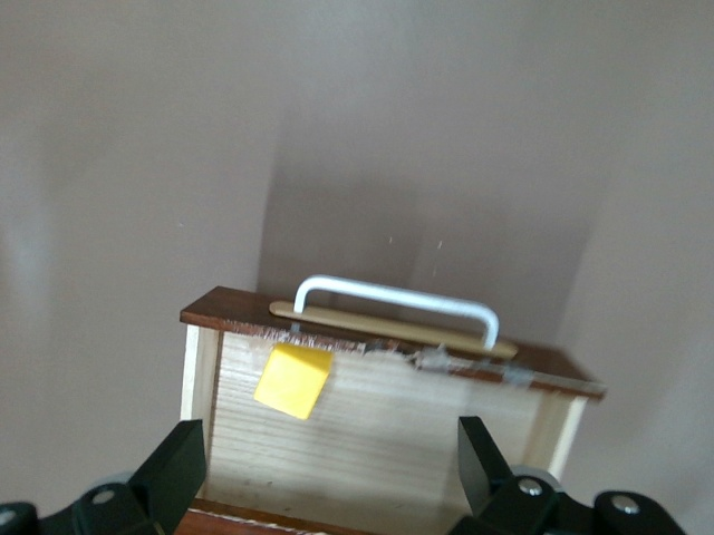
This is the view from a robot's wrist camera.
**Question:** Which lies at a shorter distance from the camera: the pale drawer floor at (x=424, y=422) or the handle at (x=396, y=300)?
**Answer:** The handle.

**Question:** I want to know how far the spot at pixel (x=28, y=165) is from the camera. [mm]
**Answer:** 473 mm.

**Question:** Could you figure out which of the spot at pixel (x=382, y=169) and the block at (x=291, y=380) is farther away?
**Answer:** The spot at pixel (x=382, y=169).

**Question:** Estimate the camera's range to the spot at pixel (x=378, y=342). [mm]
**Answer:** 336 mm.

